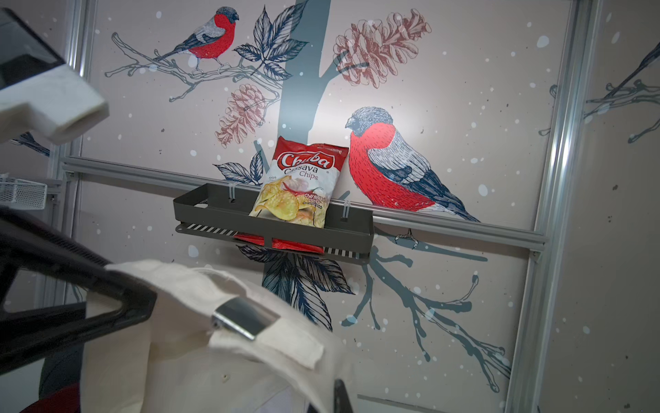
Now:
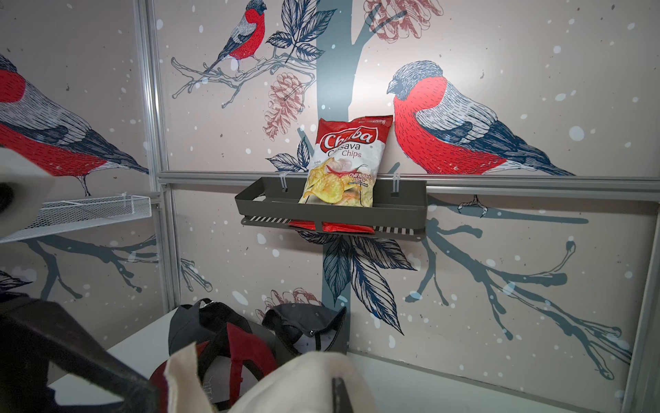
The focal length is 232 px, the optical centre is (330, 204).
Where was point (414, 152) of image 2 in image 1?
[364, 184]
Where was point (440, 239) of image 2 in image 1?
[378, 266]
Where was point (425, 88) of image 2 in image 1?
[377, 130]
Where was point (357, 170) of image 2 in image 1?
[313, 192]
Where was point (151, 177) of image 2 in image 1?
[51, 160]
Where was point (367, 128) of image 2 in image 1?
[325, 154]
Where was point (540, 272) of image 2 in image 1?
[453, 300]
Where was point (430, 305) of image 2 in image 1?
[364, 329]
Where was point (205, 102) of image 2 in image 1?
[149, 90]
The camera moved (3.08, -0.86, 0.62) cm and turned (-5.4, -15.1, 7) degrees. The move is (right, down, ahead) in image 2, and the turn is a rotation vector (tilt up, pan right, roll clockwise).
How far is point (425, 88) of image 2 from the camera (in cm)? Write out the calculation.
Match in image 1: (377, 130)
Lens distortion: small, but non-square pixels can throw off triangulation
Depth ≈ 51.9 cm
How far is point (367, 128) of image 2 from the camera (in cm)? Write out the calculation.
Match in image 1: (325, 154)
Lens distortion: small
With the camera's turn undone = (325, 154) rotated by (5.4, 15.1, -7) degrees = (380, 126)
Disparity in x = 380 − 367 = 13 px
Pixels from centre = 380 − 330 = 50 px
Depth = (focal length × move right − pixels from centre × move ahead) ÷ disparity = (232 × 3.08 − 50 × 0.62) ÷ 13 = (714.56 − 31) ÷ 13 = 683.56 ÷ 13 = 52.6 cm
